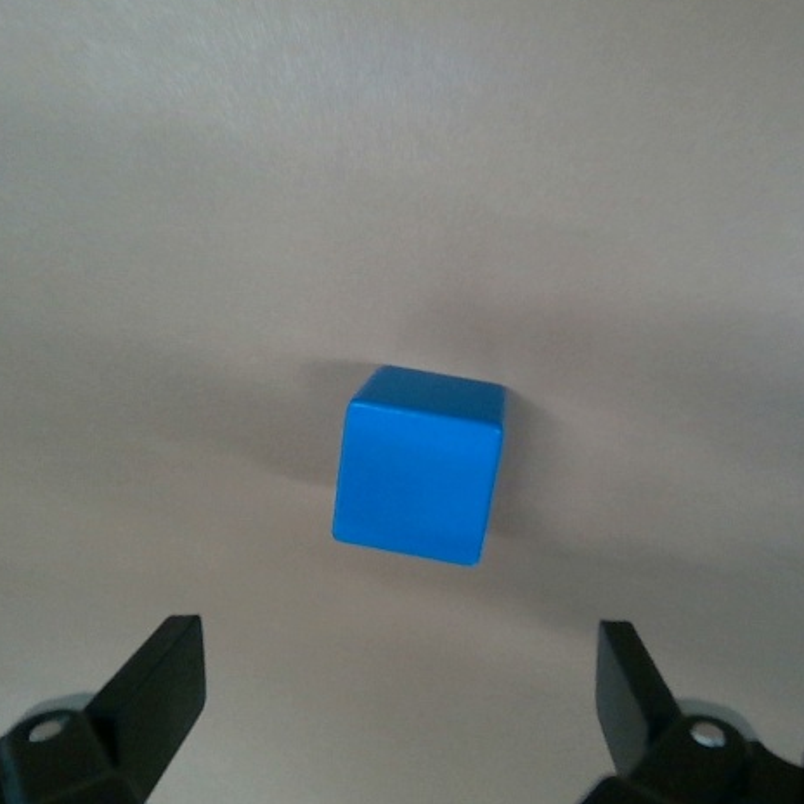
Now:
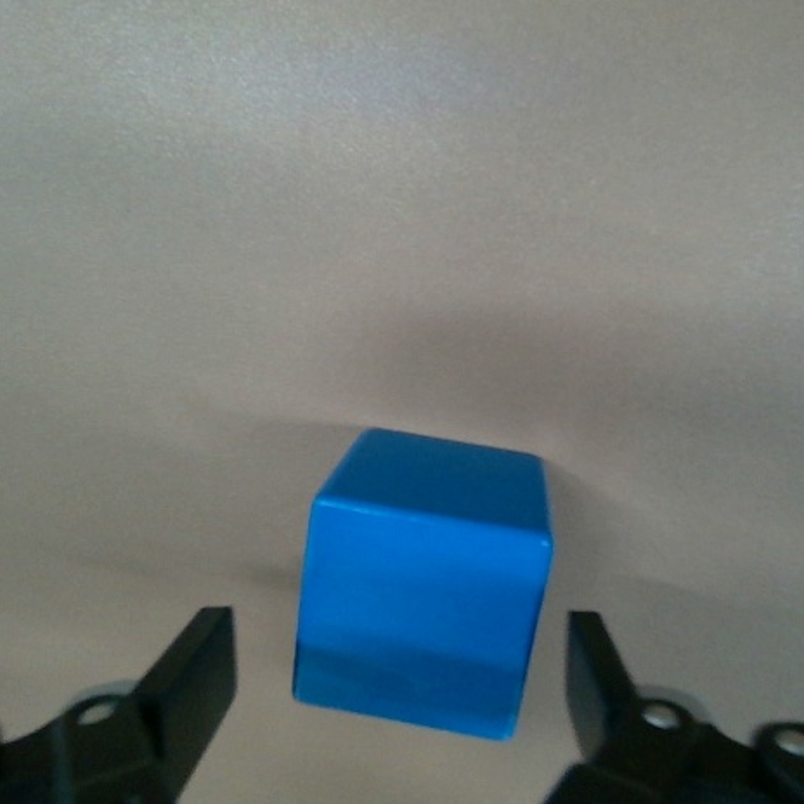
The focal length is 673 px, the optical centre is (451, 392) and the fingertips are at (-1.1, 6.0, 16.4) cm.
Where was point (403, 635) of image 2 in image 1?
[406, 493]
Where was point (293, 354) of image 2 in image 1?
[330, 313]
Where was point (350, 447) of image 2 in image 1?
[371, 376]
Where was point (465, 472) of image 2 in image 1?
[450, 392]
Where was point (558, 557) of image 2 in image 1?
[511, 448]
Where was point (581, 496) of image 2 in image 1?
[535, 415]
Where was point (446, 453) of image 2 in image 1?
[438, 380]
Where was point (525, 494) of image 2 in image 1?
[490, 406]
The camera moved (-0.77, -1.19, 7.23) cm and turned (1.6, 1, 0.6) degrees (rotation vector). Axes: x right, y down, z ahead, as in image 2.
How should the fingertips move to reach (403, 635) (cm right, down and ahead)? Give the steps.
Same point in image 1: (406, 493)
Lens distortion: small
Without the rotation = (406, 493) rotated by (-1.6, -1, -0.6) degrees = (395, 513)
Parallax in y = 513 - 635 = -122 px
Pixels from centre = 513 - 392 = 121 px
Depth = (focal length · move down - pixels from centre · move ahead) / parallax = (673 · (-1.19) - 121 · 7.23) / (-122) = (-800.87 - 874.83) / (-122) = -1675.7 / (-122) = 13.7 cm
Right of the camera = (x - centre x) · depth / focal length = (403 - 451) · 13.7 / 673 = -1.0 cm
Down from the camera = (y - centre y) · depth / focal length = (635 - 392) · 13.7 / 673 = 4.9 cm
Offset = (right, down, depth) - fingertips = (-1.0, 4.9, 13.7) - (-1.1, 6.0, 16.4) = (0.1, -1.1, -2.7) cm
Is that point where the fingertips would close? maybe
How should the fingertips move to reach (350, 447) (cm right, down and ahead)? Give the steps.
Same point in image 1: (371, 376)
Lens distortion: small
Without the rotation = (371, 376) rotated by (-1.6, -1, -0.6) degrees = (359, 396)
Parallax in y = 396 - 447 = -51 px
Pixels from centre = 396 - 392 = 4 px
Depth = (focal length · move down - pixels from centre · move ahead) / parallax = (673 · (-1.19) - 4 · 7.23) / (-51) = (-800.87 - 28.92) / (-51) = -829.79 / (-51) = 16.3 cm
Right of the camera = (x - centre x) · depth / focal length = (350 - 451) · 16.3 / 673 = -2.4 cm
Down from the camera = (y - centre y) · depth / focal length = (447 - 392) · 16.3 / 673 = 1.3 cm
Offset = (right, down, depth) - fingertips = (-2.4, 1.3, 16.3) - (-1.1, 6.0, 16.4) = (-1.3, -4.7, -0.1) cm
Is that point where the fingertips would close? no
